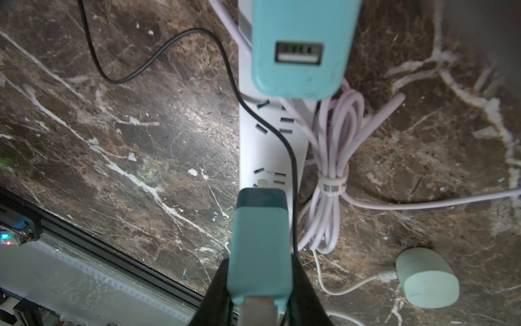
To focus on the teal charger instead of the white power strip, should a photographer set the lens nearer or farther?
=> Nearer.
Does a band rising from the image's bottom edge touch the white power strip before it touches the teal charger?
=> No.
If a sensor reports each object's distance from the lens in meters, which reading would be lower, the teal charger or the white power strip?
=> The teal charger.
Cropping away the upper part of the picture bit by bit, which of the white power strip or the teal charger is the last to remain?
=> The teal charger.
